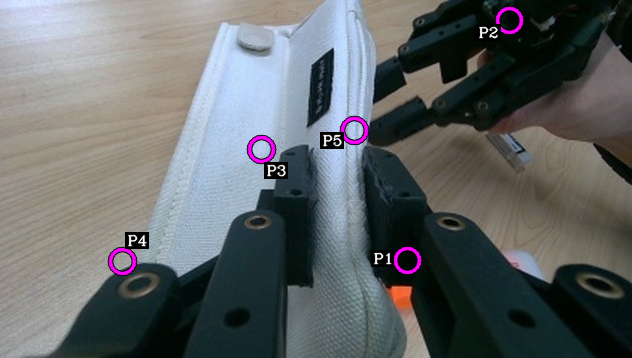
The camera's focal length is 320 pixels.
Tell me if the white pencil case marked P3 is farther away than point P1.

yep

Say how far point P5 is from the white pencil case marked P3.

3.3 inches

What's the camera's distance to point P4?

5.7 inches

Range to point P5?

4.9 inches

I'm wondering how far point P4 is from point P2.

9.3 inches

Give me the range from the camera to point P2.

7.1 inches

